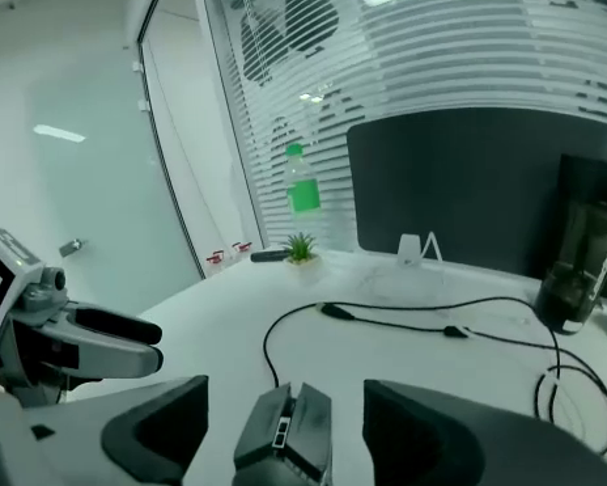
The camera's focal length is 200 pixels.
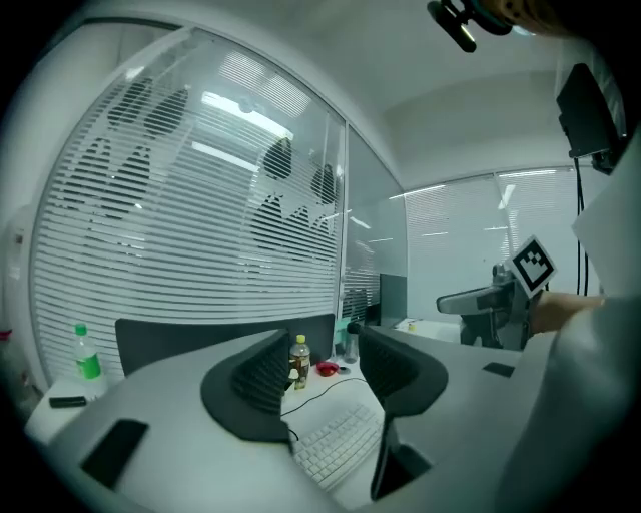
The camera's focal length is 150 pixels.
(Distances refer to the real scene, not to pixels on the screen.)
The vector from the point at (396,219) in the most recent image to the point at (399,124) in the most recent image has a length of 177.6 cm.
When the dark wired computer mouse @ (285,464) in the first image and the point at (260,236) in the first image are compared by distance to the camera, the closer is the dark wired computer mouse @ (285,464) in the first image.
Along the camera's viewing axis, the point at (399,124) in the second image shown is 178.0 cm out.
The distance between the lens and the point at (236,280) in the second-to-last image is 40.4 cm.
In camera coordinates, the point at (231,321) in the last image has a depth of 44.0 cm.
